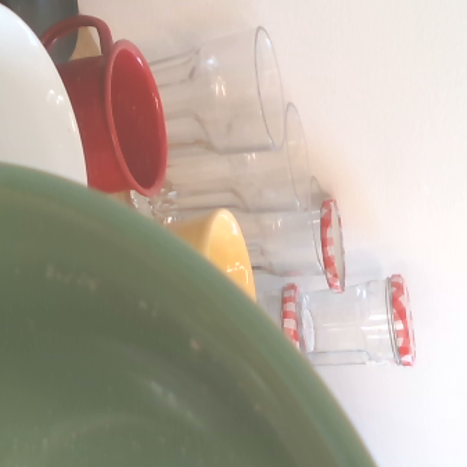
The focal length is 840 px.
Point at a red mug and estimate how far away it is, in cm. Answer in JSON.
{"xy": [125, 114], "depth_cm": 50.0}
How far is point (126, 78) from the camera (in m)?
0.48
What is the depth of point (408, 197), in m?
0.67
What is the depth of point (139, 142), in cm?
50.9
